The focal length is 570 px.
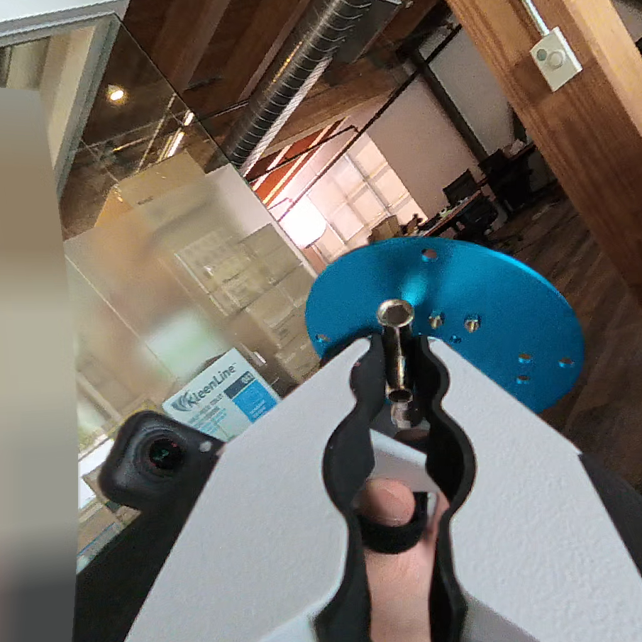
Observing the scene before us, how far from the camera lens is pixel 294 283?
106.41 inches

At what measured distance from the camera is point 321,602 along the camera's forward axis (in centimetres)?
6.7

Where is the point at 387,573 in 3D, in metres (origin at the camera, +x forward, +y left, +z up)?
(0.230, -0.029, -0.109)

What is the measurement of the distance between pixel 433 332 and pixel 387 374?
0.86 inches

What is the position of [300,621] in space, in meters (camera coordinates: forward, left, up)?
(0.065, 0.002, -0.036)

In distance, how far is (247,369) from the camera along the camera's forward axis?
2404mm

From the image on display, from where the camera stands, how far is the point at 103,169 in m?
2.541

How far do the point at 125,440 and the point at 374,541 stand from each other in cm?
13.0

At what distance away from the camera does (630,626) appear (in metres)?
0.059

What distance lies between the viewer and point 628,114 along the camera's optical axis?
1.493m

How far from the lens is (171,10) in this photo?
512.4 cm

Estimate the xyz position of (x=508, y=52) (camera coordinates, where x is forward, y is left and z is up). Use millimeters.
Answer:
(1637, -538, 732)

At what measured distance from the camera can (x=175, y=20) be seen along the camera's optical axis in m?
5.142

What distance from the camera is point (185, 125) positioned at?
2775mm
